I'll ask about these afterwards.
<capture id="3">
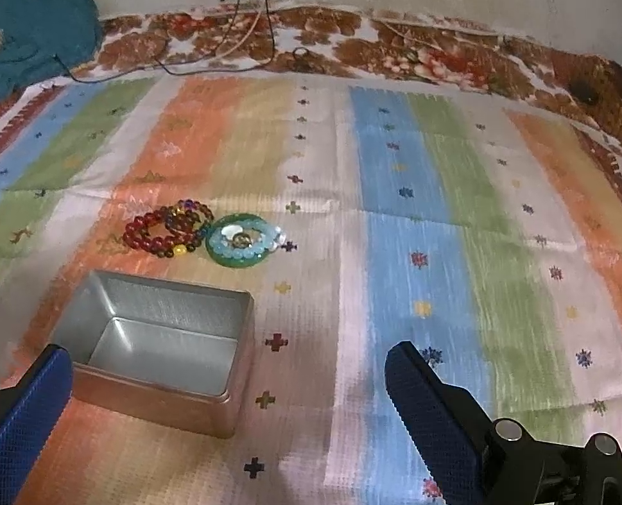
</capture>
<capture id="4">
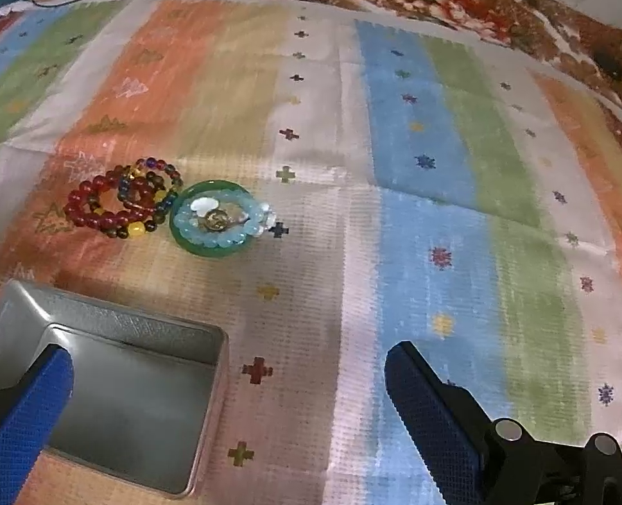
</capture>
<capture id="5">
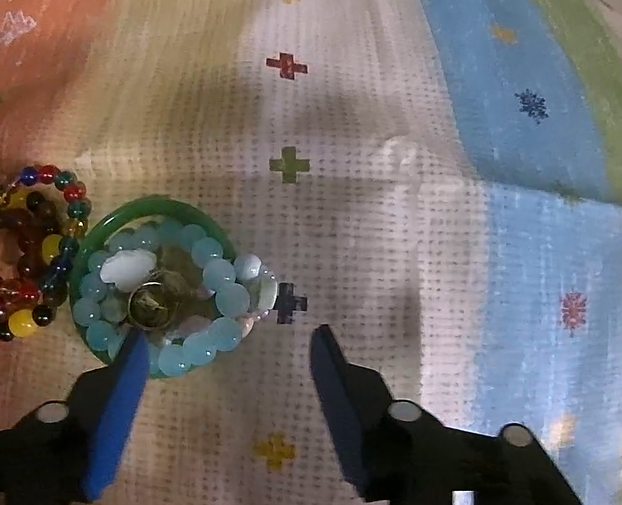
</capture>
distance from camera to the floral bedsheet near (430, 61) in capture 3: 82 cm
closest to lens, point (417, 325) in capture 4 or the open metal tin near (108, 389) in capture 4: The open metal tin near (108, 389) in capture 4
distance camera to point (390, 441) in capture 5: 8 cm
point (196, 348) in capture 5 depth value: 13 cm
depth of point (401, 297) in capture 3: 38 cm
